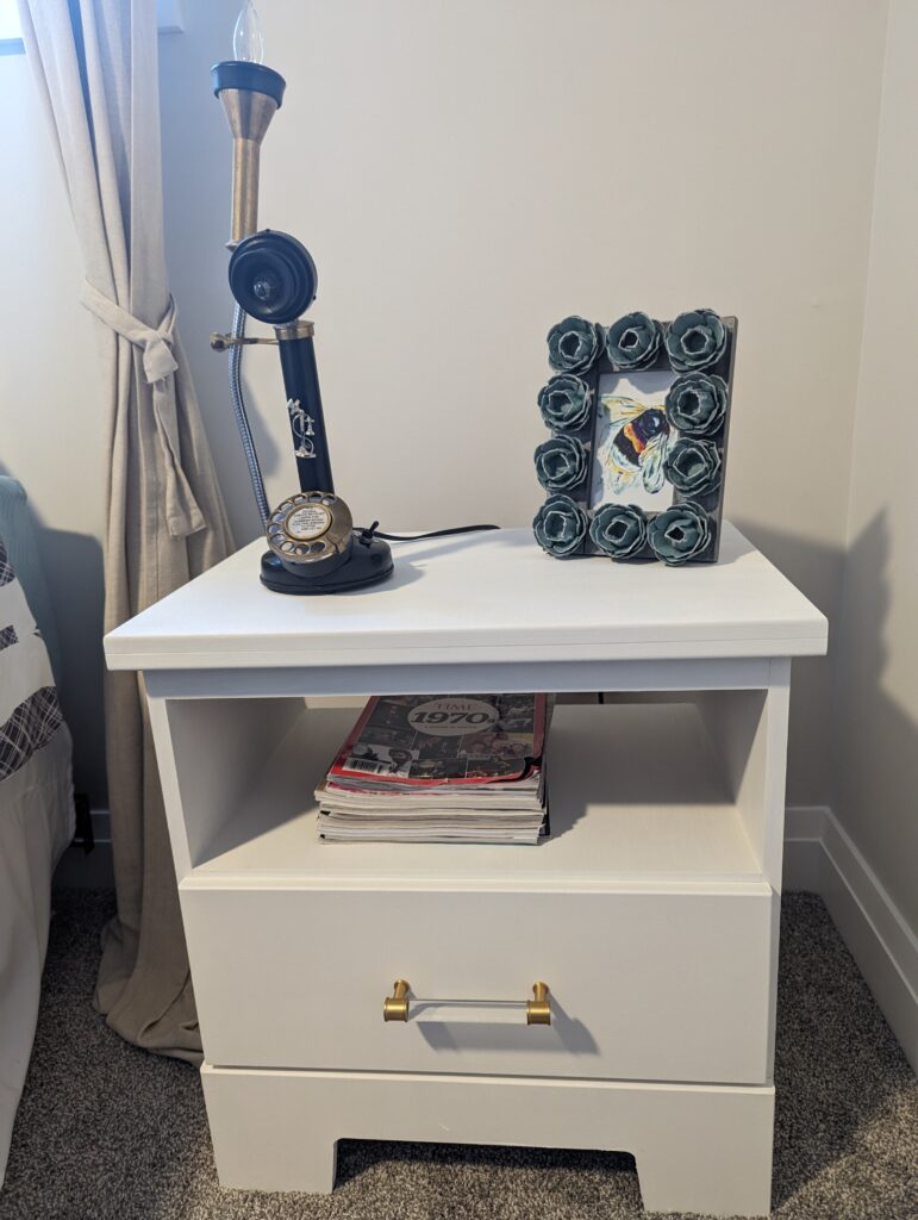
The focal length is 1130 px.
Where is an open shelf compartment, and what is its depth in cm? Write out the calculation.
Location: (599, 797)
Edges: (174, 797), (779, 797)
Size in pixels = 779 - 174 = 605 px
Real size ≈ 52.1 cm
Depth = focal length * real size / size in pixels = 1130 * 52.1 / 605 = 97.3 cm
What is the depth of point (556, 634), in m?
0.84
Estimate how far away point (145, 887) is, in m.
1.25
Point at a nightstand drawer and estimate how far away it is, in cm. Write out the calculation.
Location: (485, 953)
Edges: (192, 968), (767, 987)
Size in pixels = sqrt((767 - 192)^2 + (987 - 968)^2) = 575 px
Real size ≈ 46.6 cm
Depth = focal length * real size / size in pixels = 1130 * 46.6 / 575 = 91.6 cm
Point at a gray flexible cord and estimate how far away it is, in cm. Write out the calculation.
Location: (242, 412)
Edges: (237, 305), (263, 522)
Size in pixels = sqrt((263 - 237)^2 + (522 - 305)^2) = 219 px
Real size ≈ 19.7 cm
Depth = focal length * real size / size in pixels = 1130 * 19.7 / 219 = 101.6 cm
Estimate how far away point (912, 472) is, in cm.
110.7
